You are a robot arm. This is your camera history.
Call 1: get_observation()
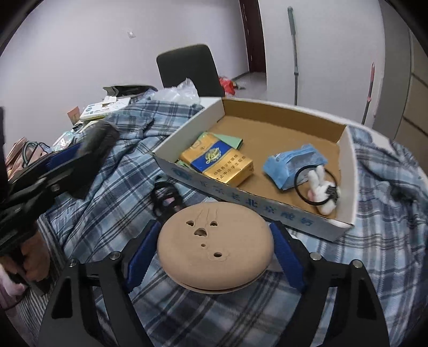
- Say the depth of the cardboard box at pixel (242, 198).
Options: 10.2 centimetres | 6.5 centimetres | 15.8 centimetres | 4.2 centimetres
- 15.8 centimetres
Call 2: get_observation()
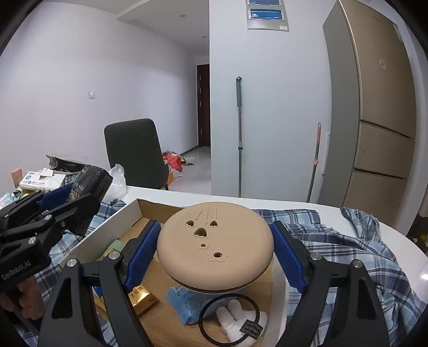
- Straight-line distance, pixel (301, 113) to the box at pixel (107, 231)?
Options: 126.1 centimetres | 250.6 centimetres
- 126.1 centimetres
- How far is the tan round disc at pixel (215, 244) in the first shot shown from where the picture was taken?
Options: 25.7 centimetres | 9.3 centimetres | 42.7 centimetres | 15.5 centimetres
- 9.3 centimetres
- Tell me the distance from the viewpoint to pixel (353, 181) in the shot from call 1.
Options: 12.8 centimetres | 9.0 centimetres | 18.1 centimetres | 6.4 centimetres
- 12.8 centimetres
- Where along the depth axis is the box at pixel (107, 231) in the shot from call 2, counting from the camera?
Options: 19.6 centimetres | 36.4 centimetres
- 19.6 centimetres
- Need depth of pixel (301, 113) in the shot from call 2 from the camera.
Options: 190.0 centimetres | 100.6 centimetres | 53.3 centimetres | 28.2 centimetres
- 100.6 centimetres
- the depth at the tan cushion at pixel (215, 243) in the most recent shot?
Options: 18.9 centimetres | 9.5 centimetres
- 9.5 centimetres
